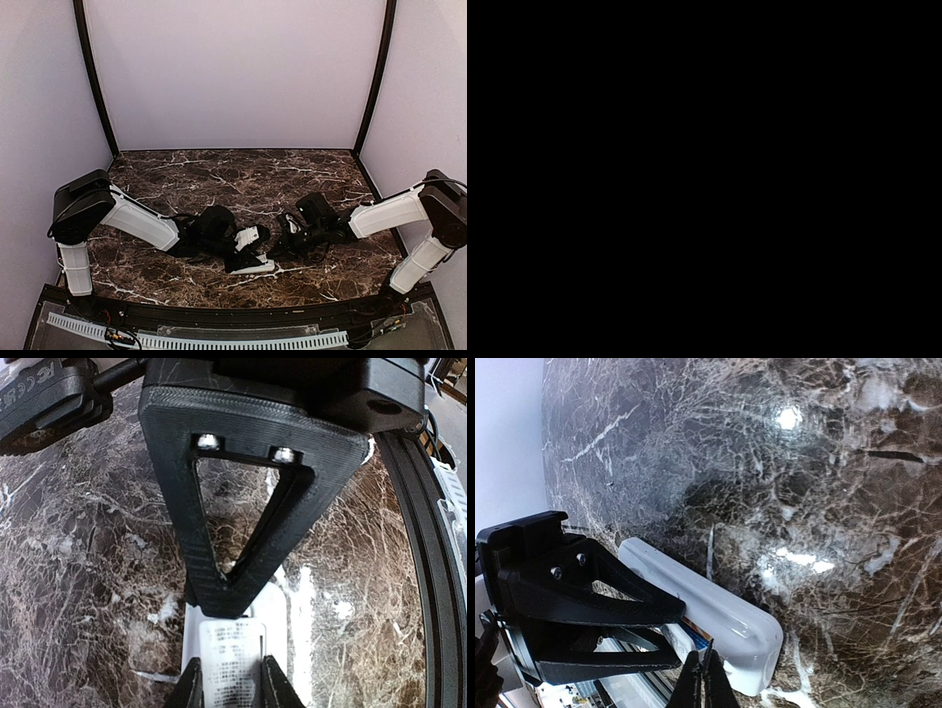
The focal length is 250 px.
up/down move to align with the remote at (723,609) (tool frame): up: 1.4 centimetres
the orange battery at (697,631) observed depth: 10.8 centimetres
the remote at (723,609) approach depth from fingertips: 1.7 centimetres
